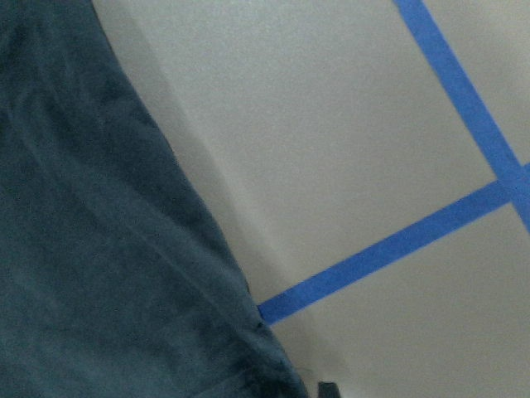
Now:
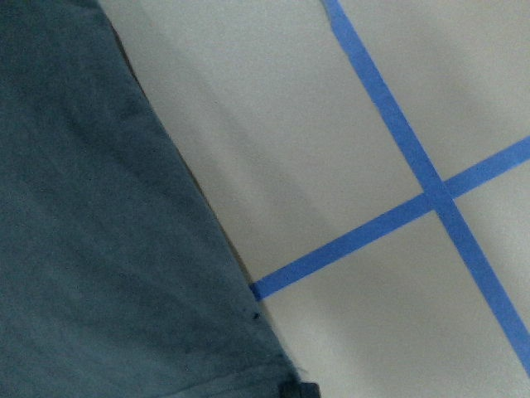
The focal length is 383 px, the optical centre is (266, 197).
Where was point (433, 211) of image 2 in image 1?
[509, 204]
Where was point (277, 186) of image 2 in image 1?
[308, 173]
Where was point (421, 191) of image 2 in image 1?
[495, 178]
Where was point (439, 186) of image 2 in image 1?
[516, 172]
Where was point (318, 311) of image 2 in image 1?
[361, 331]
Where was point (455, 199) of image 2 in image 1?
out of view
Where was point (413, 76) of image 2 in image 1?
[482, 34]
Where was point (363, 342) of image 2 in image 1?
[420, 372]
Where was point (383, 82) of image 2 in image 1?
[443, 42]
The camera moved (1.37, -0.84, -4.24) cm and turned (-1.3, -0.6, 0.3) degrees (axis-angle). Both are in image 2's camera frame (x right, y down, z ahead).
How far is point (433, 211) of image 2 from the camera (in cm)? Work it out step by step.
Match in image 1: (509, 204)
Lens distortion: small
Without the rotation = (509, 204) rotated by (1.3, 0.6, -0.3) degrees = (515, 194)
Parallax in x = 515 − 433 = 82 px
Pixels from centre = 515 − 266 = 249 px
Depth = (focal length × move right − pixels from centre × move ahead) / parallax = (383 × 1.37 − 249 × (-4.24)) / 82 = (524.71 − (-1055.76)) / 82 = 1580.47 / 82 = 19.3 cm
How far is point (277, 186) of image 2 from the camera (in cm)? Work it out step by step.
Match in image 1: (308, 173)
Lens distortion: small
Without the rotation = (308, 173) rotated by (1.3, 0.6, -0.3) degrees = (312, 164)
Parallax in x = 312 − 277 = 35 px
Pixels from centre = 312 − 266 = 46 px
Depth = (focal length × move right − pixels from centre × move ahead) / parallax = (383 × 1.37 − 46 × (-4.24)) / 35 = (524.71 − (-195.04)) / 35 = 719.75 / 35 = 20.6 cm
